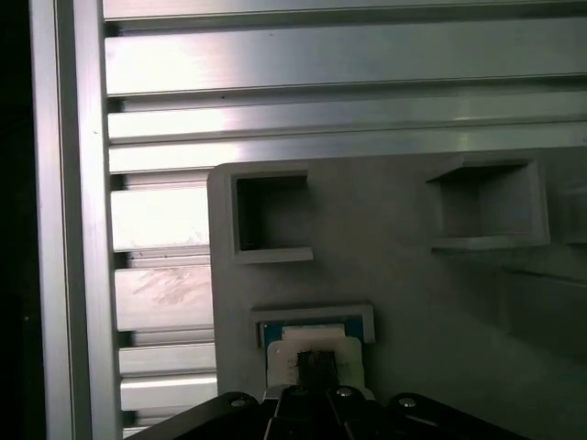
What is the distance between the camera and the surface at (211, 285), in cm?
Approximately 17.9 centimetres.
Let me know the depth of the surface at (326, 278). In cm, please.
Approximately 17.9 centimetres.
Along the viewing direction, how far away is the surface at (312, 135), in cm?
Approximately 18.8 centimetres.
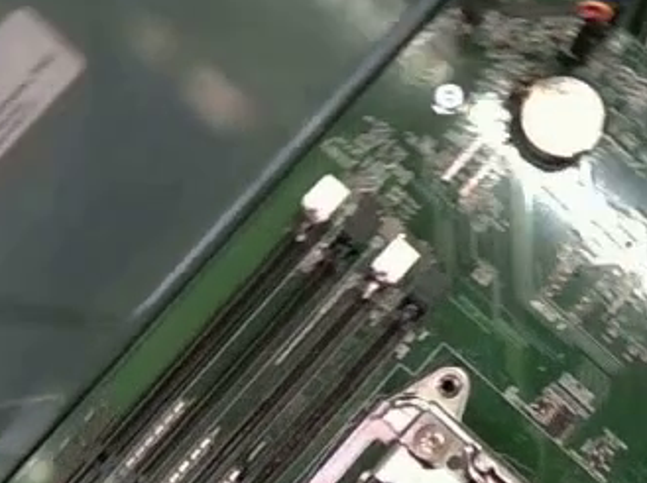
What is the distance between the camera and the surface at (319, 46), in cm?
Approximately 15.4 centimetres.
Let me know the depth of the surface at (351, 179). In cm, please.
Approximately 19.4 centimetres.
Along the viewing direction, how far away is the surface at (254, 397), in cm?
Approximately 18.5 centimetres.
